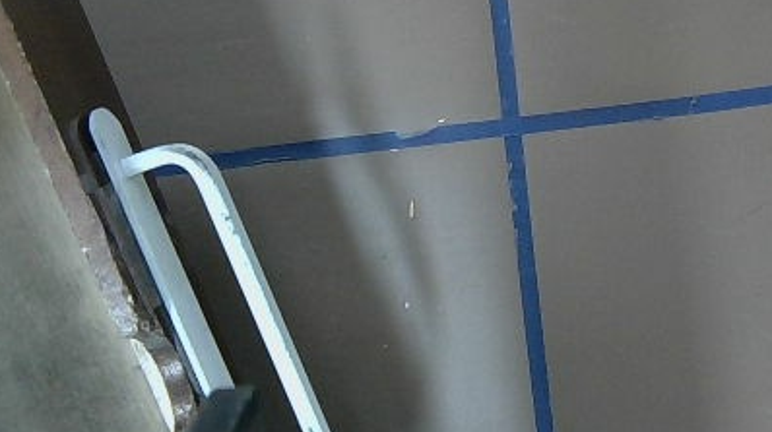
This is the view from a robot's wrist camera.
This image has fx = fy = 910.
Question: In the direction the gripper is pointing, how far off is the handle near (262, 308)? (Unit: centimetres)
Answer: About 17.7 cm, forward only.

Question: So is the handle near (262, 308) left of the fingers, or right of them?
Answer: Left, no doubt.

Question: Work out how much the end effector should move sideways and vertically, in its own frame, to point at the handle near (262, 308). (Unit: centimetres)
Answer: Shift 9.3 cm to the left and 4.6 cm down.

